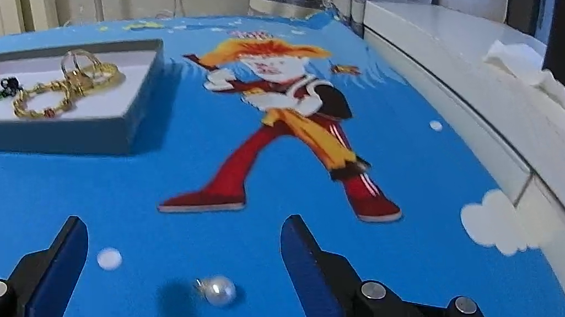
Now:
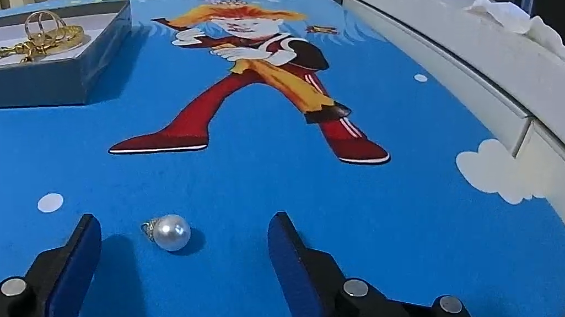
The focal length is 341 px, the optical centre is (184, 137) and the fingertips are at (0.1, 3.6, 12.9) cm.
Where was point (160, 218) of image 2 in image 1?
[210, 278]
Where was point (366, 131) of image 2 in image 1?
[382, 187]
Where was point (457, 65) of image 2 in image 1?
[470, 113]
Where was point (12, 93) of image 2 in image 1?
[56, 141]
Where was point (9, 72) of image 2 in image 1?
[54, 122]
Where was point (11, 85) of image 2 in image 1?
[55, 133]
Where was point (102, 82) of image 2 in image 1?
[142, 131]
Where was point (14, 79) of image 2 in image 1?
[59, 129]
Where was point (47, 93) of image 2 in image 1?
[91, 144]
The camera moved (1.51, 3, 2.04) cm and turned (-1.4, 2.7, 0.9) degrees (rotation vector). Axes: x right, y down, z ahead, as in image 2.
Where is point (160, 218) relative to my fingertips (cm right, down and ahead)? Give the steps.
In image 1: (210, 278)
Lens distortion: too large to triangulate
Depth by eye ≈ 12.3 cm
Right of the camera = (x − centre x) × depth ÷ focal length = (160 − 184) × 12.3 ÷ 341 = -0.9 cm
Down from the camera = (y − centre y) × depth ÷ focal length = (218 − 137) × 12.3 ÷ 341 = 2.9 cm
From the fingertips = (right, down, depth) − fingertips = (-0.9, 2.9, 12.3) − (0.1, 3.6, 12.9) = (-1.0, -0.7, -0.6) cm
Between the fingers? yes
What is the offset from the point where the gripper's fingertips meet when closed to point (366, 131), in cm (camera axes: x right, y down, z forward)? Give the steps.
In image 1: (382, 187)
Lens distortion: too large to triangulate
Depth by eye ≈ 18.2 cm
Right of the camera ≈ 10.8 cm
Down from the camera ≈ -0.4 cm
From the fingertips = (right, down, depth) − fingertips = (10.8, -0.4, 18.2) − (0.1, 3.6, 12.9) = (10.7, -4.0, 5.3) cm
Between the fingers? no
